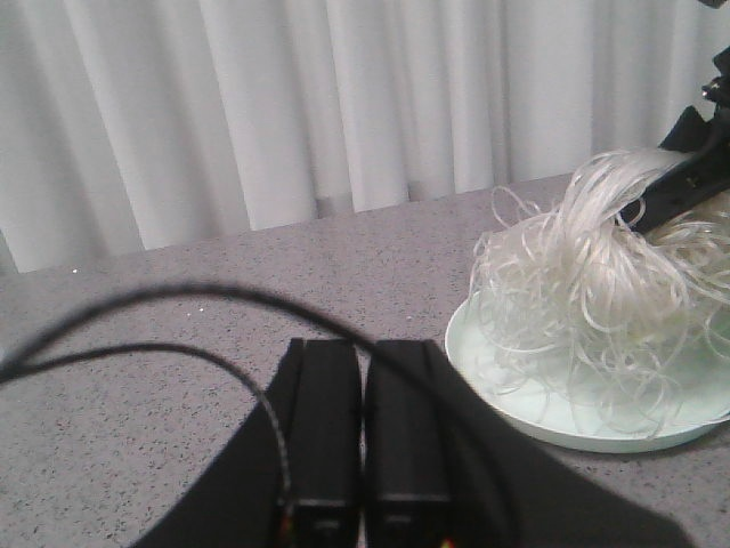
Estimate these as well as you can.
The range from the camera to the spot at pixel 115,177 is 67.2 centimeters.
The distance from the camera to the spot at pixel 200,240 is 69.9 centimeters.
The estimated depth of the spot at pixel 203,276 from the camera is 60.0 centimeters.
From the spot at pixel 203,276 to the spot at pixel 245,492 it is 55.5 centimeters.
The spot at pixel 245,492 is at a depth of 6.9 centimeters.
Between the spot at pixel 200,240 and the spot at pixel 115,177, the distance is 12.1 centimeters.
